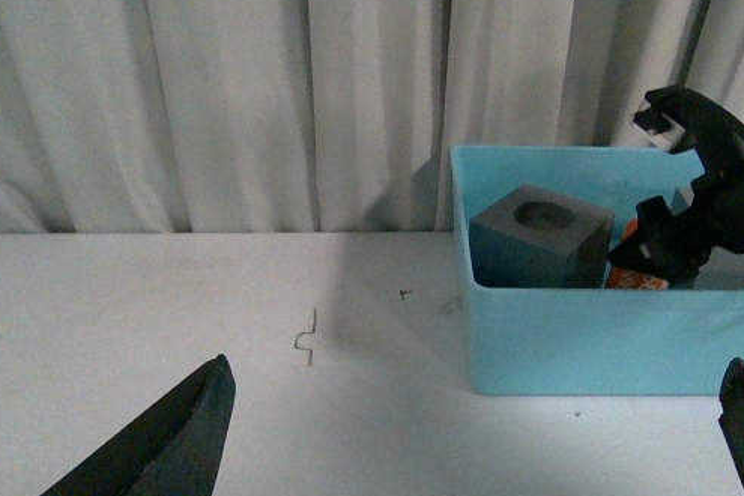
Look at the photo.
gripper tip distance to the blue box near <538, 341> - 12.6 inches
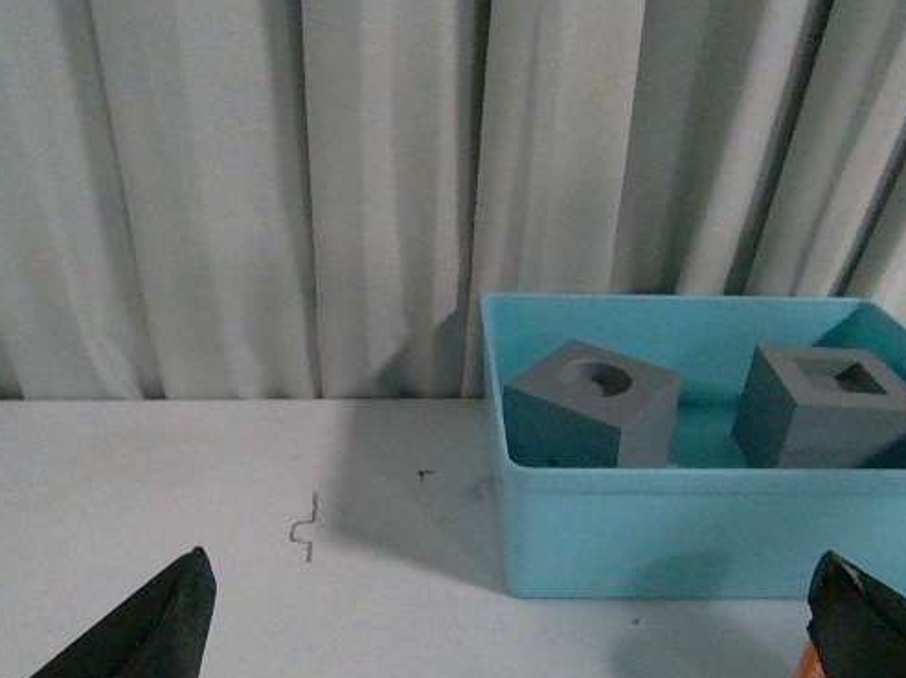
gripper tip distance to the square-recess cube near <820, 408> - 17.3 inches
